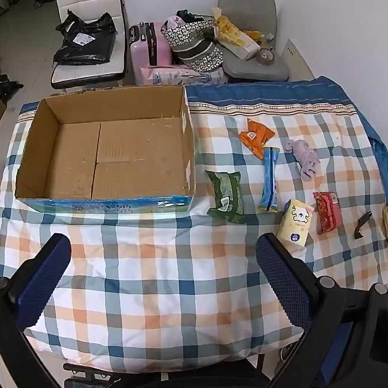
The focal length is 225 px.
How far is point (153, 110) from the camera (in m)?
0.525
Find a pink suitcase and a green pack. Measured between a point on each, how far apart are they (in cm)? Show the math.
Pink suitcase: pixel (148, 46), depth: about 108.1 cm
Green pack: pixel (225, 192), depth: about 42.7 cm
Offset across the image: about 73.3 cm
Depth offset = 108.1 - 42.7 = 65.4 cm
Total distance = sqrt(offset across the image^2 + depth offset^2) = sqrt(73.3^2 + 65.4^2) = 98.2 cm
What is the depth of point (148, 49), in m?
1.096
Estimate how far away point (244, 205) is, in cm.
45.3
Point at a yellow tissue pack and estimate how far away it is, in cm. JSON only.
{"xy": [295, 221], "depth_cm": 39.8}
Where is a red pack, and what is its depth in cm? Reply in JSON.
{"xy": [328, 211], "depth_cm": 42.3}
